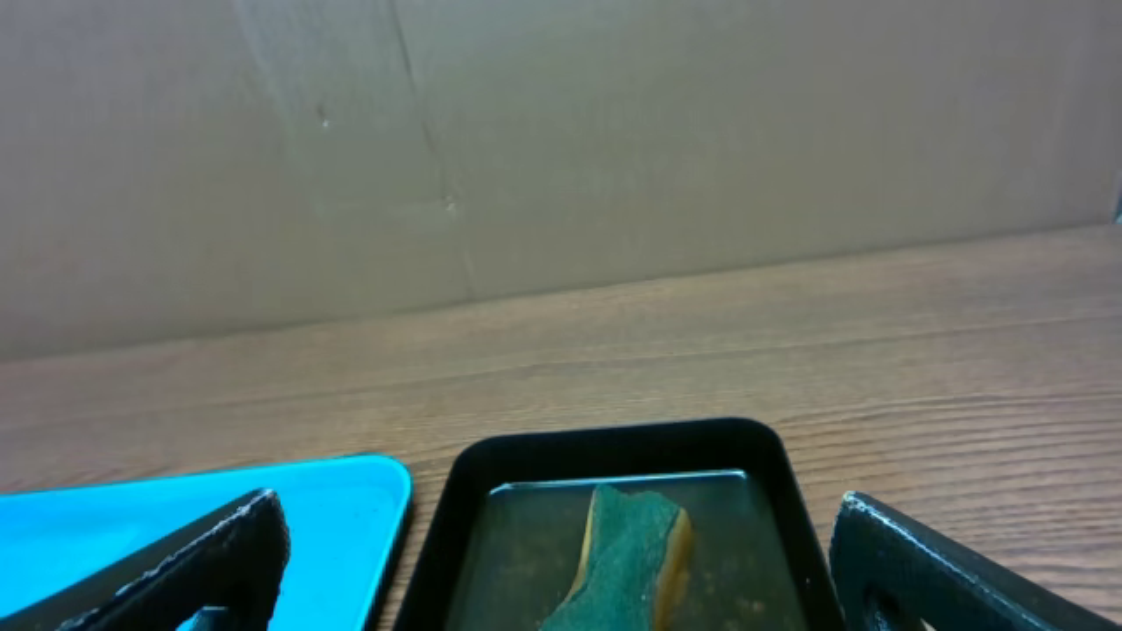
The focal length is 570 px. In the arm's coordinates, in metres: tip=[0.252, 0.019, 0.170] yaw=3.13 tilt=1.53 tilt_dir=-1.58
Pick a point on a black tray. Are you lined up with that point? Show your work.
Black tray: pixel (497, 563)
Going straight down, the gripper lands: below the picture
Error right in the picture ≈ -0.066 m
Error up in the picture ≈ 0.147 m
Picture right, in the arm's axes = (cos(yaw), sin(yaw)) = (cos(3.13), sin(3.13)) = (-1.000, 0.012)
Picture up, in the arm's axes = (-sin(yaw), cos(yaw)) = (-0.012, -1.000)
Move = error right × picture right + error up × picture up = -0.066 × (-1.000, 0.012) + 0.147 × (-0.012, -1.000) = (0.064, -0.148) m
Goal = tip + move = (0.252, 0.019) + (0.064, -0.148) = (0.316, -0.129) m
Distance to move = √(0.064² + (-0.148)²) = 0.161 m
Lined up (within 0.02 m)? 0.161 ≥ 0.02, so no
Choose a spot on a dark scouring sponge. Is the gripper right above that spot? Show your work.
Dark scouring sponge: pixel (624, 593)
Going straight down, the gripper lands: below the picture
Error right in the picture ≈ 0.003 m
Error up in the picture ≈ 0.110 m
Picture right, in the arm's axes = (cos(yaw), sin(yaw)) = (cos(3.13), sin(3.13)) = (-1.000, 0.012)
Picture up, in the arm's axes = (-sin(yaw), cos(yaw)) = (-0.012, -1.000)
Move = error right × picture right + error up × picture up = 0.003 × (-1.000, 0.012) + 0.110 × (-0.012, -1.000) = (-0.004, -0.110) m
Goal = tip + move = (0.252, 0.019) + (-0.004, -0.110) = (0.248, -0.091) m
Distance to move = √((-0.004)² + (-0.110)²) = 0.110 m
Lined up (within 0.02 m)? 0.110 ≥ 0.02, so no
